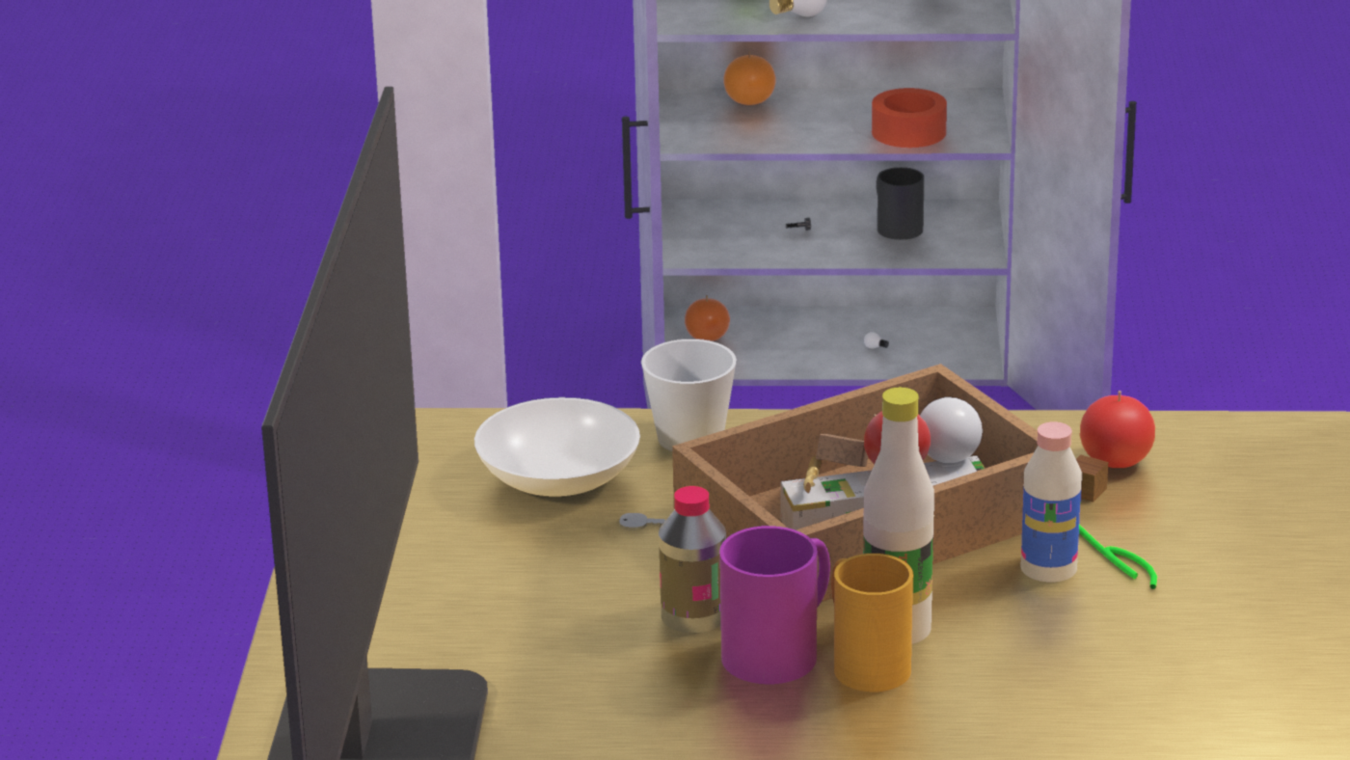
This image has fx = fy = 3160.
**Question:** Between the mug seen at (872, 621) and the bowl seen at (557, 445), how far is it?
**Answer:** 0.51 metres

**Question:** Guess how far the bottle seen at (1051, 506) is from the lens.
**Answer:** 2.80 metres

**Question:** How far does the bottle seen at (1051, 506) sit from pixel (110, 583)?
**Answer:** 1.89 metres

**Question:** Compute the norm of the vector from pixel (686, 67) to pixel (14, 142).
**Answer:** 1.46 metres

